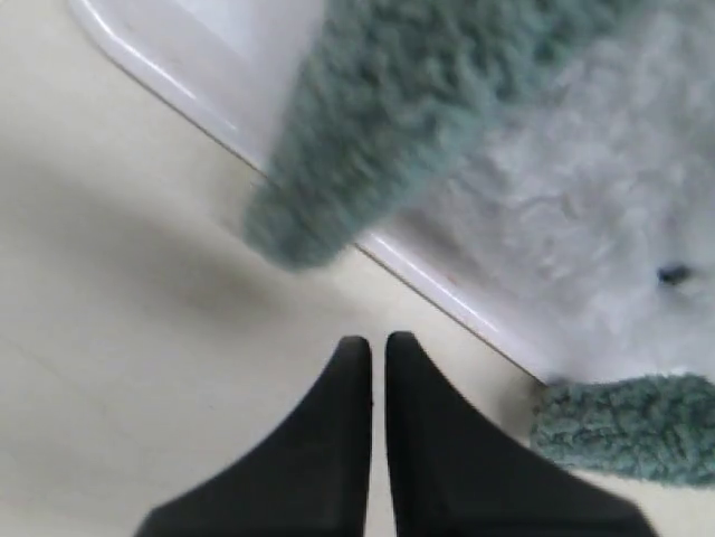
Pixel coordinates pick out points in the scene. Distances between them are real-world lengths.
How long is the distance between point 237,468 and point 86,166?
3.92 inches

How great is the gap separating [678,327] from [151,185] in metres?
0.191

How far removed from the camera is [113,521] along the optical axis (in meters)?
0.158

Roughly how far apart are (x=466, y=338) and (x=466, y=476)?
0.397 ft

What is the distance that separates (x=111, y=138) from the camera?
13.8 cm

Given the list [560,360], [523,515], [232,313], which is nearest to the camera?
[523,515]

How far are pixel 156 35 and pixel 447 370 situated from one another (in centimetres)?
13.1

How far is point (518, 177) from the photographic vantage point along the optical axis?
172 mm

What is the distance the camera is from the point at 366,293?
168 millimetres

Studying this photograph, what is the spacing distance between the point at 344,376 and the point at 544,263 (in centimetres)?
11.2

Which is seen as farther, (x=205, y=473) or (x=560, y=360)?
(x=560, y=360)

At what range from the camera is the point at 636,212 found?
0.619 ft

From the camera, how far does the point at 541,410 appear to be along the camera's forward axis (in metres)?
0.195

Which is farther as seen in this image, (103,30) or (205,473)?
(205,473)

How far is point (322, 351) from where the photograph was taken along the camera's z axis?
0.168 metres

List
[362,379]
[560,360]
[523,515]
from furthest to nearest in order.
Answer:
[560,360] → [362,379] → [523,515]

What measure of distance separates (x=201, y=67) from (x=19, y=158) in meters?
0.049

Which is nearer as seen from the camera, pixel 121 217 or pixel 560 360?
pixel 121 217

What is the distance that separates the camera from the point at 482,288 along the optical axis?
0.180 m

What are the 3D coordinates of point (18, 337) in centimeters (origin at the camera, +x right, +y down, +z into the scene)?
(-8.6, 2.3, 14.1)

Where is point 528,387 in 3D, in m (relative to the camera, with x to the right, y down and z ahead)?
(0.061, 0.050, 0.195)

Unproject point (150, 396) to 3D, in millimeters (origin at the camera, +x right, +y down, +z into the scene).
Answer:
(-57, 42, 154)

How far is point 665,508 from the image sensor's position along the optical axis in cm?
23.0
